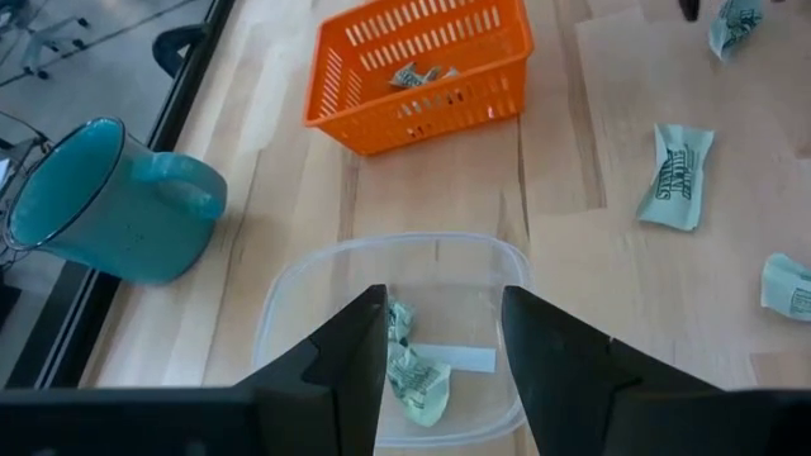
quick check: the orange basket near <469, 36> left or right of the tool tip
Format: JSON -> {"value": "right"}
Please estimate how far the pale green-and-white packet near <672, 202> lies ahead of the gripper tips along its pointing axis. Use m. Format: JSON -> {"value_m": 0.106}
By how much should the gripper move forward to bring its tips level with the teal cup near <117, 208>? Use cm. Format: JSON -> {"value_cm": 16.8}
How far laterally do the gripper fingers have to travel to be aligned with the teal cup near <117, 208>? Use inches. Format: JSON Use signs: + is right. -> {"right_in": -8.2}
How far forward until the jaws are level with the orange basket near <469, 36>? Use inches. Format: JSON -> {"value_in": 10.3}
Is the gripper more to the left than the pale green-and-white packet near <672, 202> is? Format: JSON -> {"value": true}
